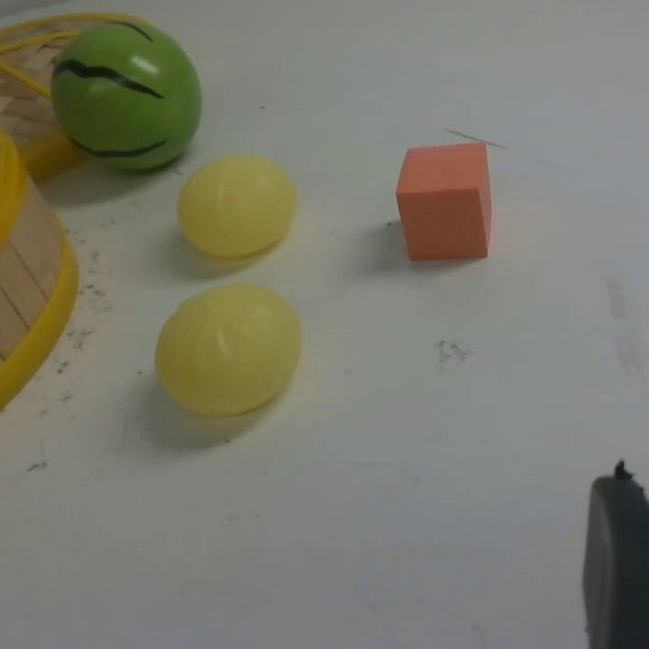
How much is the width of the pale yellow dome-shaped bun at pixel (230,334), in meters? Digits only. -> 0.054
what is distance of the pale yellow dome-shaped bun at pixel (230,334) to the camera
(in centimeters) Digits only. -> 29.0
